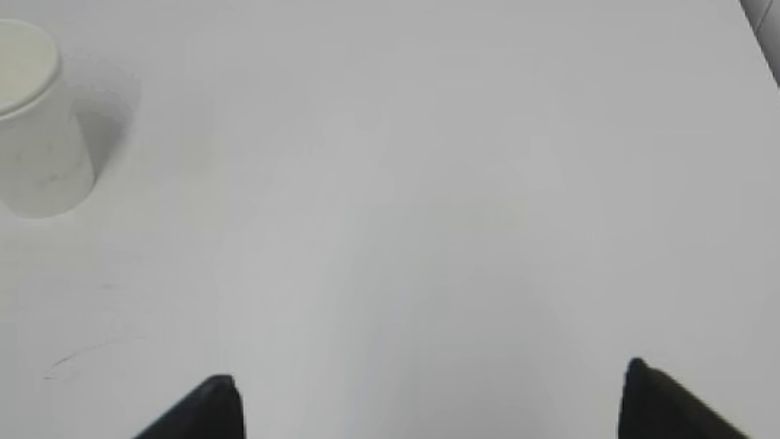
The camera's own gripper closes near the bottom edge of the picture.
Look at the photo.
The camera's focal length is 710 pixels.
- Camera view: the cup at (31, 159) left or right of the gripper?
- Left
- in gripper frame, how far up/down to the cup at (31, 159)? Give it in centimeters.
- 2.9 cm down
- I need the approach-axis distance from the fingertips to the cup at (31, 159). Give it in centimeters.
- 27.2 cm
